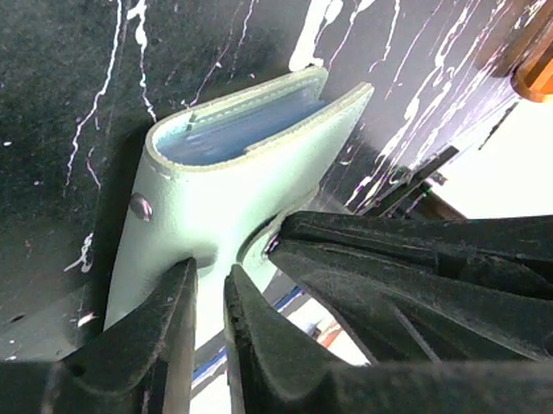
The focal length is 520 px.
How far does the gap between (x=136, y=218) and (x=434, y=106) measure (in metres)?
0.259

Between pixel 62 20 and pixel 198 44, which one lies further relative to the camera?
pixel 198 44

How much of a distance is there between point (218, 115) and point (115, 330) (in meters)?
0.058

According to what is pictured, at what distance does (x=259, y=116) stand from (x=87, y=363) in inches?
3.14

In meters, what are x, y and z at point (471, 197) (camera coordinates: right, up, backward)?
(0.278, 0.014, -0.781)

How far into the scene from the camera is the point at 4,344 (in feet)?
0.402

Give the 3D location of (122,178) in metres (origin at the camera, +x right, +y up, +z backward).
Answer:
(-0.035, 0.006, -0.115)

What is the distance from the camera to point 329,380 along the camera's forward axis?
3.5cm

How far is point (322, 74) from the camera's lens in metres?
0.161

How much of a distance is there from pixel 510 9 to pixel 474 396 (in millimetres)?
328

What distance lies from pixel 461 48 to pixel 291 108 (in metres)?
0.179

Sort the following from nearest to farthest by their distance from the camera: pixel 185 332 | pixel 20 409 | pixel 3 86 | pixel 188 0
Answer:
pixel 20 409 < pixel 3 86 < pixel 188 0 < pixel 185 332

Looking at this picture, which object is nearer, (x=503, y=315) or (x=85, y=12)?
(x=85, y=12)

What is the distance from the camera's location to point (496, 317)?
0.138 metres

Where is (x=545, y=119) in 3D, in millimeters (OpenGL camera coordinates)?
(330, 109, -677)

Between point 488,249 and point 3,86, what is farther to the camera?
point 488,249

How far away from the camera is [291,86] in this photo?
146 mm

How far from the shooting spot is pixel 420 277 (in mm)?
148

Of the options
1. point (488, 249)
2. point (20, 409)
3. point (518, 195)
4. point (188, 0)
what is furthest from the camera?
point (518, 195)

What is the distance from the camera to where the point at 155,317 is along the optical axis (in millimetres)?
95

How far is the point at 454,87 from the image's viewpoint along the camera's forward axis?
13.47 inches

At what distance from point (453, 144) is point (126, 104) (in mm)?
482

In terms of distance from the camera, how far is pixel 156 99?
10.5 cm
